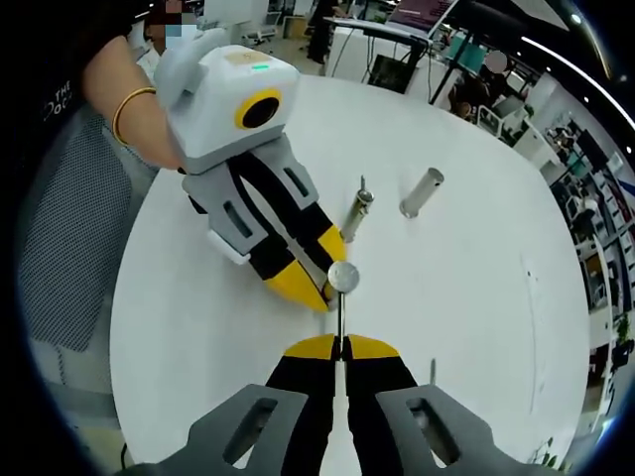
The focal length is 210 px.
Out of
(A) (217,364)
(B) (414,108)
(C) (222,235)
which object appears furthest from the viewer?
(B) (414,108)

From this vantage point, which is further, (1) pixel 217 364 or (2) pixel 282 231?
(2) pixel 282 231

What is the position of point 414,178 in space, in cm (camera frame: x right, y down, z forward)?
(11.5, -8.8, 26.5)

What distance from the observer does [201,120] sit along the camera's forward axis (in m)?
0.070

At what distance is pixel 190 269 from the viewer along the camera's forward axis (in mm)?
160

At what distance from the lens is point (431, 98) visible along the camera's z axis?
141.0 cm

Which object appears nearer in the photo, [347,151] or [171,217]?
[171,217]

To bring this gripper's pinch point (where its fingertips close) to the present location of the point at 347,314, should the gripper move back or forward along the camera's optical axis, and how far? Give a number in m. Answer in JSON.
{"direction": "forward", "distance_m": 0.045}

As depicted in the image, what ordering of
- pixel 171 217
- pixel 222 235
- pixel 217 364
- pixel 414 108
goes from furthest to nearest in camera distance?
pixel 414 108
pixel 171 217
pixel 217 364
pixel 222 235

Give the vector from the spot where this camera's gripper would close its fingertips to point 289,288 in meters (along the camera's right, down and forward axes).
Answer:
(-0.030, -0.033, 0.001)

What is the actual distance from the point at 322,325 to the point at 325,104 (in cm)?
35.2

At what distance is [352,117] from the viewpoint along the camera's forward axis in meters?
0.311

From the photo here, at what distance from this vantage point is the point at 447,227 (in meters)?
0.237

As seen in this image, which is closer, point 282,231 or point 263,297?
point 263,297

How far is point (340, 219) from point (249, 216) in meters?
0.110

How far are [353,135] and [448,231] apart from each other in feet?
0.631

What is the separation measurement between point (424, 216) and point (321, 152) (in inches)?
5.98

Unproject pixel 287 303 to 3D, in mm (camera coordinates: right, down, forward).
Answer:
(-36, 52, 166)

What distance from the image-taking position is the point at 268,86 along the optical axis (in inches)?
2.93

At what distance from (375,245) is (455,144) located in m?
0.339

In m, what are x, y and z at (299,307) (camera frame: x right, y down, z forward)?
(-0.026, 0.055, 0.167)

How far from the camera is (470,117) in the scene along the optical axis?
1511 mm

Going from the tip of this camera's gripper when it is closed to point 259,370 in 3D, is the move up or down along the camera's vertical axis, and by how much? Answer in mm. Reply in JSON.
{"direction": "down", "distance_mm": 41}

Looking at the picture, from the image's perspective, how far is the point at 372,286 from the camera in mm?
186

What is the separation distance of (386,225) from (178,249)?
21.7 centimetres

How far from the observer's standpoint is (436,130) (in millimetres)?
359

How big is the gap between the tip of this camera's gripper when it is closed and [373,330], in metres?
0.055
